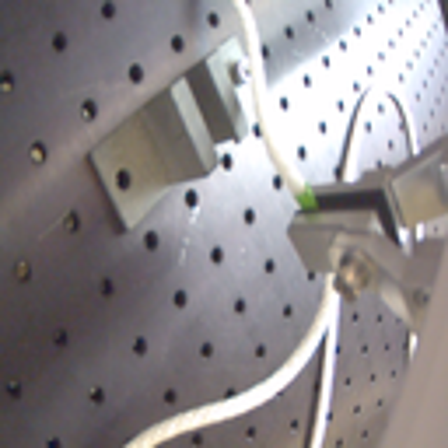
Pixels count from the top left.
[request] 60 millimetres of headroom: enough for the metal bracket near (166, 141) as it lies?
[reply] Yep.
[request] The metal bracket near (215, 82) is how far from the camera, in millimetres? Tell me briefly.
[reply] Seen from the camera, the metal bracket near (215, 82) lies at a depth of 138 millimetres.
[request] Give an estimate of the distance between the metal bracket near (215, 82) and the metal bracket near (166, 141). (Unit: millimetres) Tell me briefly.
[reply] Between the metal bracket near (215, 82) and the metal bracket near (166, 141), the distance is 26 millimetres.
